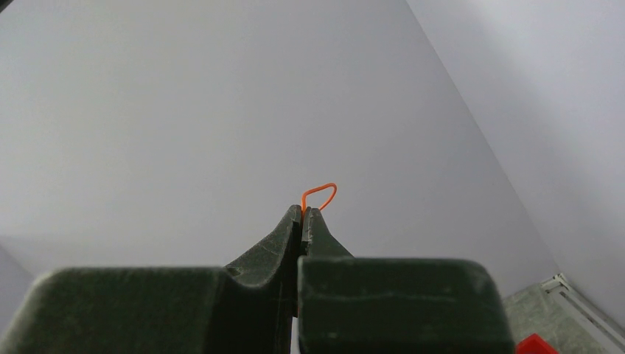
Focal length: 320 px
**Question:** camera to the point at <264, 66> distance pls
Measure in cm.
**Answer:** 67.4

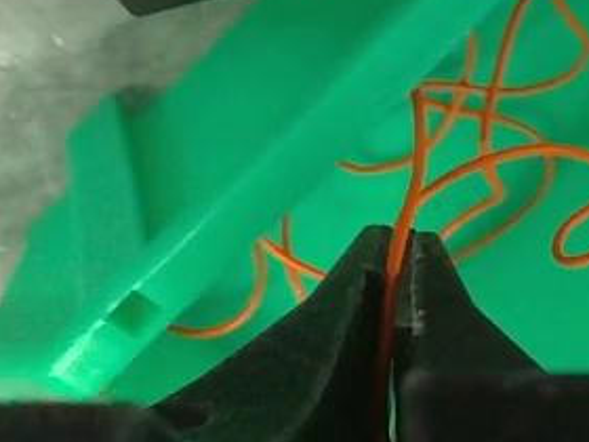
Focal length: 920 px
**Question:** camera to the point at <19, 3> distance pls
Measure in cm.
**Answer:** 19.6

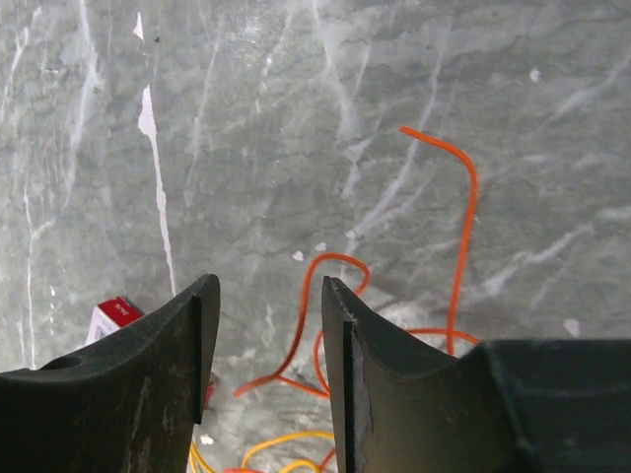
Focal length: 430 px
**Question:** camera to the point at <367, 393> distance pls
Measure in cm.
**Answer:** 8.3

